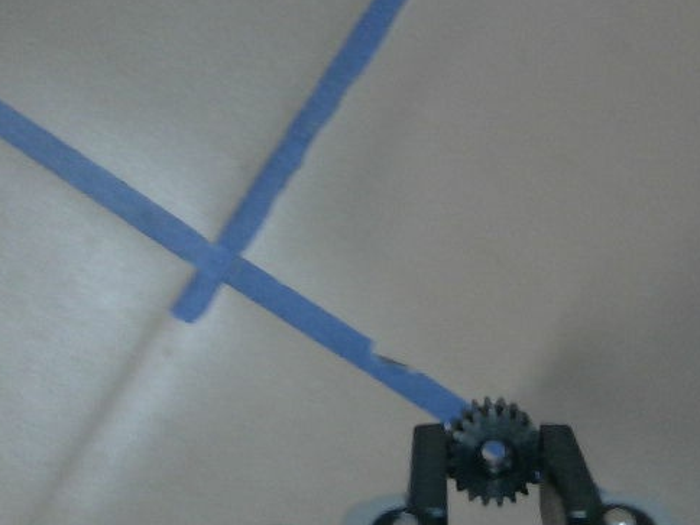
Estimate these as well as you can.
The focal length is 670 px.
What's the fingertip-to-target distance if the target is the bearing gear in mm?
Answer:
17
